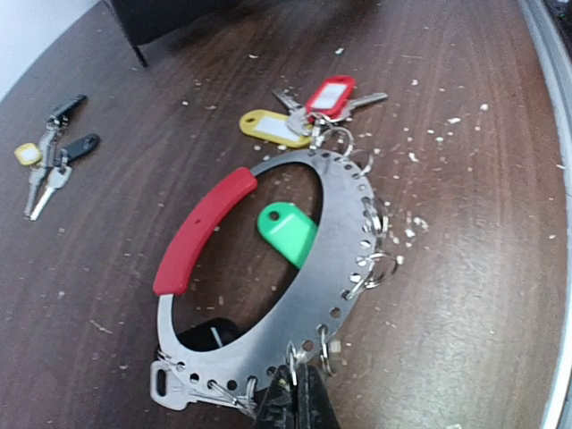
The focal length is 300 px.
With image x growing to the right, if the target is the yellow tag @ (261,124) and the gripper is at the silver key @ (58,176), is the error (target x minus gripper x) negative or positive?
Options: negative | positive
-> positive
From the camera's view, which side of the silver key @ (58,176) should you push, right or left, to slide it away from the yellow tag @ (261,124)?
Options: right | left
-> right
